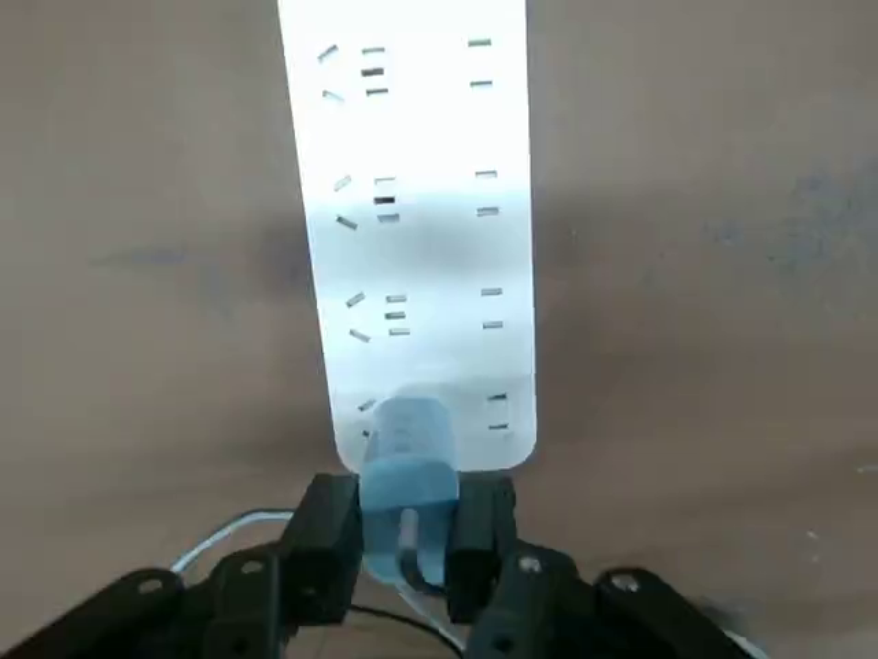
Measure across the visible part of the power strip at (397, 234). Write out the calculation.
Actual span ≈ 8.0 cm
Endpoints: (307, 237), (531, 231)
Span in the image = √((531 - 307)² + (237 - 231)²) = 224 px
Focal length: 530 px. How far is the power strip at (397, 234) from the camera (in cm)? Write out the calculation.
Depth = focal length × actual span / span in the image = 530 × 8.0 / 224 = 18.9 cm
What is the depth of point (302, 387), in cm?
22.9
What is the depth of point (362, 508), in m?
0.130
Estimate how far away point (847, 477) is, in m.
0.247
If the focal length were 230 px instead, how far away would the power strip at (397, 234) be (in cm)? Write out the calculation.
Depth = focal length × actual span / span in the image = 230 × 8.0 / 224 = 8.2 cm
